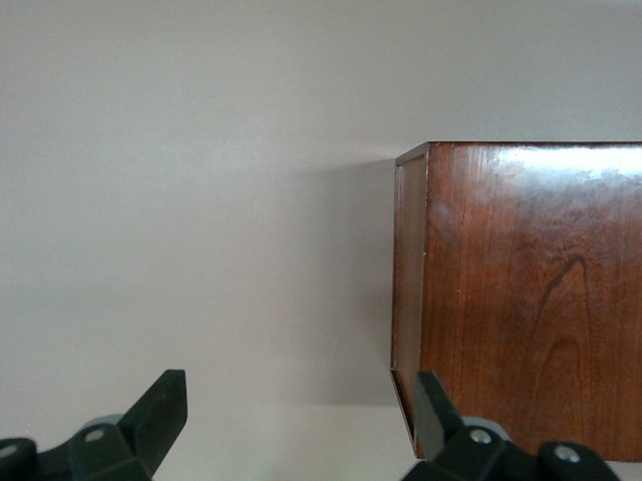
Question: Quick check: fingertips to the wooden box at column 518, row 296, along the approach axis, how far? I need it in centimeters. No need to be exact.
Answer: 24 centimeters

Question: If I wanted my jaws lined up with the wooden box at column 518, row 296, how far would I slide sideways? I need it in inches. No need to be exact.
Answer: 8 inches right

